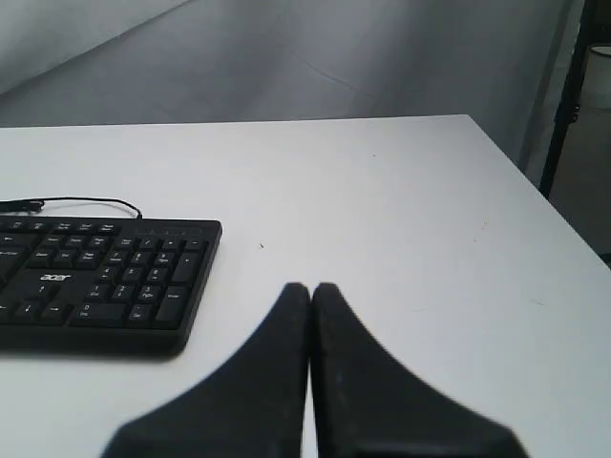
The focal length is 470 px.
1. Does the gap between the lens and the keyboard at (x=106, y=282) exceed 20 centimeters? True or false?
True.
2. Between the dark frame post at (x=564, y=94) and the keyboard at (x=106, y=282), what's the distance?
88 centimeters.
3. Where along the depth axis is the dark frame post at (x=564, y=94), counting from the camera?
90 centimeters.
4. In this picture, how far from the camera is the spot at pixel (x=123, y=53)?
83 centimeters.
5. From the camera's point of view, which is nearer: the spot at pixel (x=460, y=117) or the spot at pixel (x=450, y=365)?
The spot at pixel (x=450, y=365).
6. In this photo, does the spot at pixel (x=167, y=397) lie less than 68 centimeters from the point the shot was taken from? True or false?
True.
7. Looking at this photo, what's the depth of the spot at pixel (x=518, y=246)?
44 centimeters.
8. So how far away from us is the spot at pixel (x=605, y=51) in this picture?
280 centimeters.
